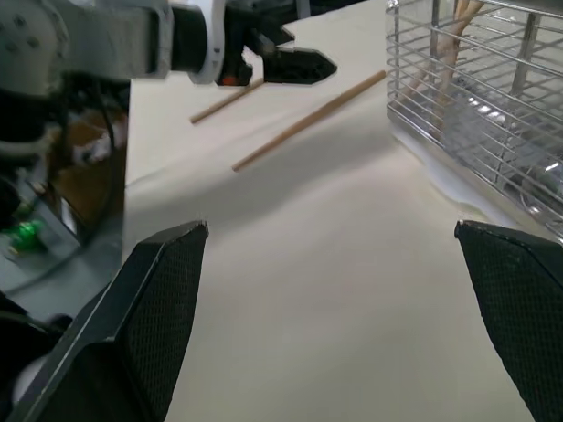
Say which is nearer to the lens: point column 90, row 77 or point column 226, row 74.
point column 90, row 77
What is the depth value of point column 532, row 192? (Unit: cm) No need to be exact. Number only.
23
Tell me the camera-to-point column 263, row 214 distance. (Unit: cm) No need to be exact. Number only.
30
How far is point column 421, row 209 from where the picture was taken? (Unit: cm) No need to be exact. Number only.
26
